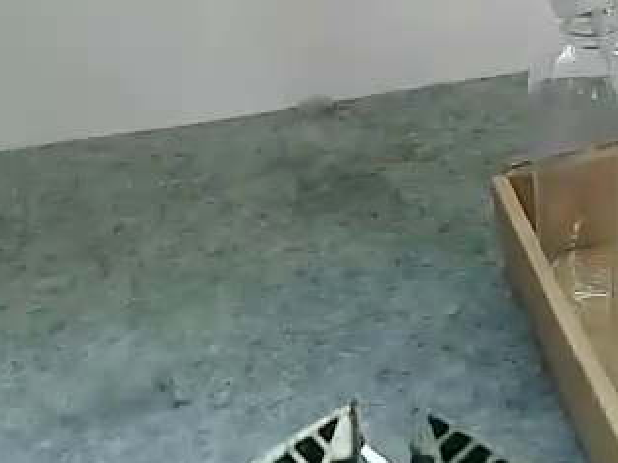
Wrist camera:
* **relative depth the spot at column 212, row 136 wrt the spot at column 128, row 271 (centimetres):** 8.3
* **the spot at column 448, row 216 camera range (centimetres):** 36.6
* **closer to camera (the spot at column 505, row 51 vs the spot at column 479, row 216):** spot at column 479, row 216
